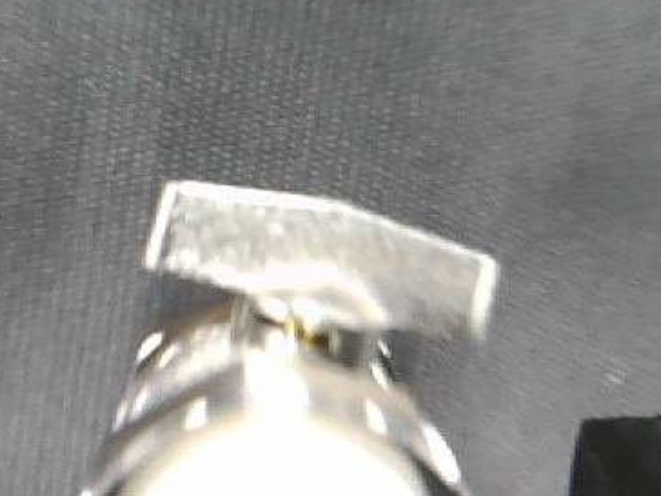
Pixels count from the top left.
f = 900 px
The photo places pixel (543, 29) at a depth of 16 cm.
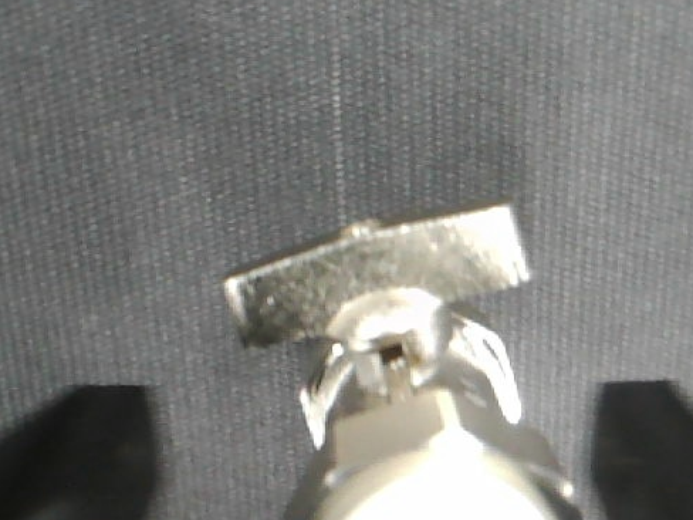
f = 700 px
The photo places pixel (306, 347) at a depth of 13 cm.
